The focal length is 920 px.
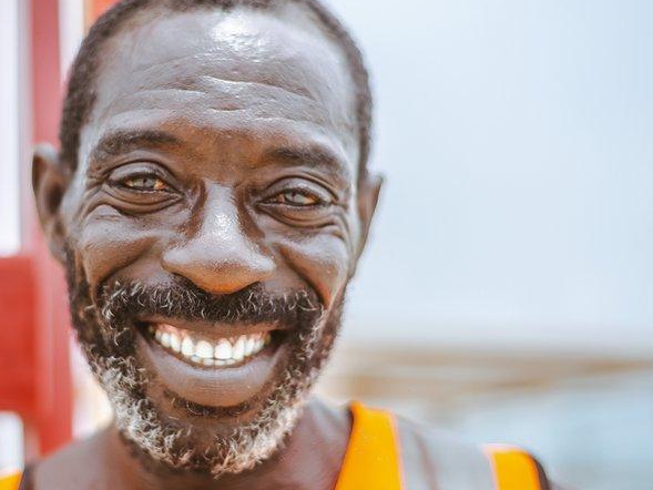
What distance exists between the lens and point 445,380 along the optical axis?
9.15 meters

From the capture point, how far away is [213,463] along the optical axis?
1.38 meters

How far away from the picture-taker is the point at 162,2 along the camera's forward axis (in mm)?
1483

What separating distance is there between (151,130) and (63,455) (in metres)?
0.73

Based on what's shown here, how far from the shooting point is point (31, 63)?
2.62 m

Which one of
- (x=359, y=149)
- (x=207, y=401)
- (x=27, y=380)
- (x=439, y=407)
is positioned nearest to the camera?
(x=207, y=401)

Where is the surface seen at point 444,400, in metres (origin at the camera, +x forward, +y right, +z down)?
(9.86, 1.23, 1.64)

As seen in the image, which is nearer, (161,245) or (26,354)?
(161,245)

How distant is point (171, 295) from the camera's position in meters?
1.32

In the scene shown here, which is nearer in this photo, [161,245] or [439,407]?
[161,245]

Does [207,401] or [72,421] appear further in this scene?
[72,421]

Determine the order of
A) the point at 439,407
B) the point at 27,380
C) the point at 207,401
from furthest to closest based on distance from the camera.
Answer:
1. the point at 439,407
2. the point at 27,380
3. the point at 207,401

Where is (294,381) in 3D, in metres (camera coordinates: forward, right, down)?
(1.44, -0.05, 0.21)

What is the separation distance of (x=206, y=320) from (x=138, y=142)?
0.96 ft

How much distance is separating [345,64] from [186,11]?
28 cm

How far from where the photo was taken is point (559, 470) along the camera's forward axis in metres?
8.88

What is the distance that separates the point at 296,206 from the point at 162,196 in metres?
0.20

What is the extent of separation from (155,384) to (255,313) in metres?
0.19

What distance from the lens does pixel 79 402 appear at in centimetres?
373

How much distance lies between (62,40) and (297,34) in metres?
1.46

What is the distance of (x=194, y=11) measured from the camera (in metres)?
1.45

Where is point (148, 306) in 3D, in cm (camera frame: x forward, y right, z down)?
(134, -26, 9)

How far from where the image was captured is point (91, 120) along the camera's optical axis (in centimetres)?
149
